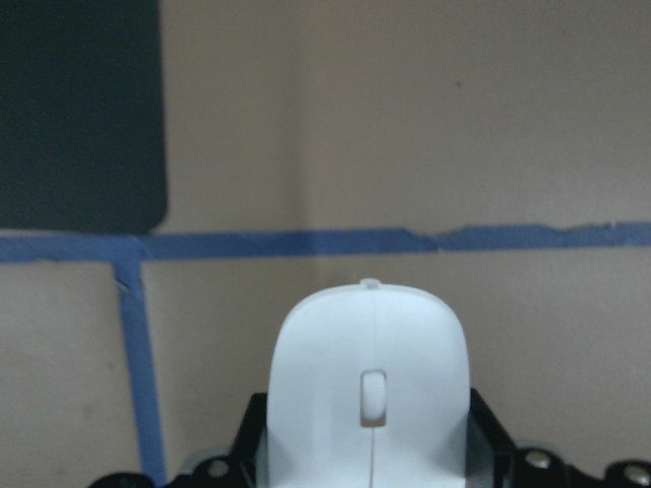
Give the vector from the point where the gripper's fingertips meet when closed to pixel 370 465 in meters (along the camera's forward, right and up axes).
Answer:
(-0.030, 0.000, -0.002)

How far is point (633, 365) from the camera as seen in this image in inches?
7.87

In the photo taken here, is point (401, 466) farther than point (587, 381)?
No

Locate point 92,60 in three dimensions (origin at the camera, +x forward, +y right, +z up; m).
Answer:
(0.151, -0.077, 0.058)

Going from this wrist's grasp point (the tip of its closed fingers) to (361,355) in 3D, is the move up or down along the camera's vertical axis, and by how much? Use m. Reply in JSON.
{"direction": "up", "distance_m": 0.029}

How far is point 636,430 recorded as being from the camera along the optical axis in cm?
20.9

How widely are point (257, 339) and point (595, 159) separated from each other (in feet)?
0.47

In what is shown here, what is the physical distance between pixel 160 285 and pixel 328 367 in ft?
0.26

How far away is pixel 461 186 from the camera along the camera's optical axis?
17.4 cm

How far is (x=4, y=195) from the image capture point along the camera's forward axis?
0.16 meters

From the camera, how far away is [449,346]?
0.13 metres

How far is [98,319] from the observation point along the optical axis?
174mm

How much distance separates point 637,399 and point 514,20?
16.7 centimetres

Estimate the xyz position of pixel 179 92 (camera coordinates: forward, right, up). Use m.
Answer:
(0.157, -0.051, 0.050)

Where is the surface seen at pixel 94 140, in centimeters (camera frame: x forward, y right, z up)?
(15.8, -8.0, 3.4)

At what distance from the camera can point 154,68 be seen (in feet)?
0.51

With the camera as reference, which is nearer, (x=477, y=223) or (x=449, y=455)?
(x=449, y=455)

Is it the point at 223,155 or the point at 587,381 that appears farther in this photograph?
the point at 587,381

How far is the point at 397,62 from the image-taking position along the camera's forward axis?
160mm

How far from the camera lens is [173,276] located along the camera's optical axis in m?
0.17

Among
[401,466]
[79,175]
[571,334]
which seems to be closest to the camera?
[401,466]

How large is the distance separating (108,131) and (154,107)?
0.69 inches

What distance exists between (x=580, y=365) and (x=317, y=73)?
0.16 metres

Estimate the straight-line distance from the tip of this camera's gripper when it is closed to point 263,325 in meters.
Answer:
0.05

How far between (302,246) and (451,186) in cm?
5.9

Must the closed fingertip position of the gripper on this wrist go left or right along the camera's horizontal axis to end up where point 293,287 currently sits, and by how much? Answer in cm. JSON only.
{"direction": "left", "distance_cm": 2.5}

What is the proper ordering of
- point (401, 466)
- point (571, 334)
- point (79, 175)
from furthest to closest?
point (571, 334) > point (79, 175) > point (401, 466)
